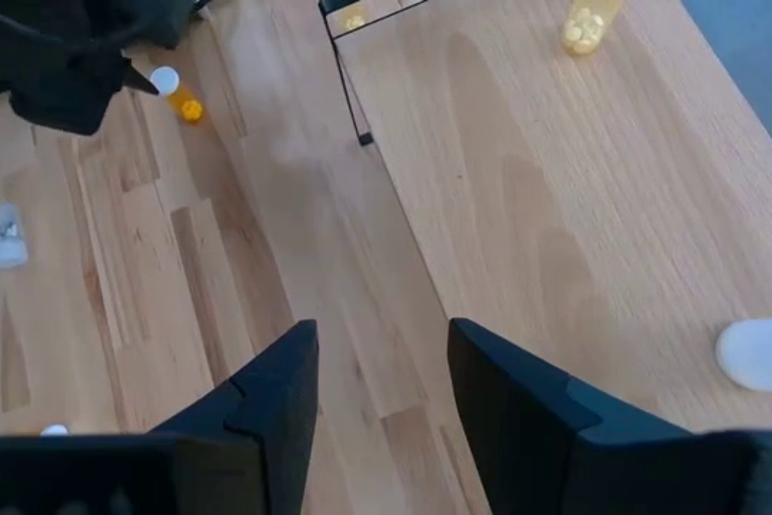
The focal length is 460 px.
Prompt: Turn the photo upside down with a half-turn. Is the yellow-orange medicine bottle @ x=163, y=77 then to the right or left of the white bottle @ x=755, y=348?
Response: Right.

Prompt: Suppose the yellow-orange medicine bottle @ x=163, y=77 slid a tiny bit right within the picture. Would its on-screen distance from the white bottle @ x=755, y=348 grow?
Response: No.

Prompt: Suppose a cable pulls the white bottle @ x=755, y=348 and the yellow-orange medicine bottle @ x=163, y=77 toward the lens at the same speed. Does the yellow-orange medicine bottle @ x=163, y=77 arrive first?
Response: No.

